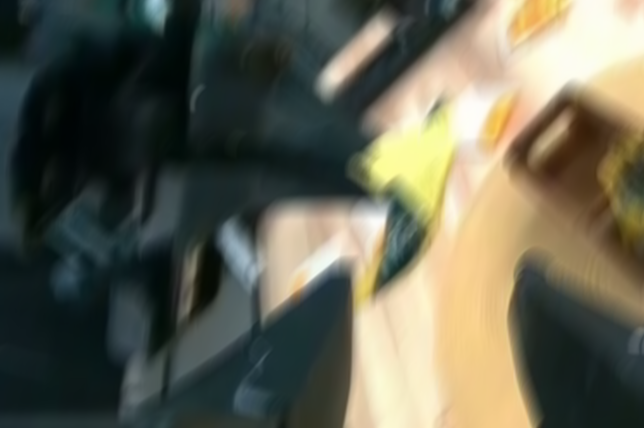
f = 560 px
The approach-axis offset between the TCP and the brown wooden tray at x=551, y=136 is 0.32 m.
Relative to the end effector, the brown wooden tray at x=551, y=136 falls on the right.
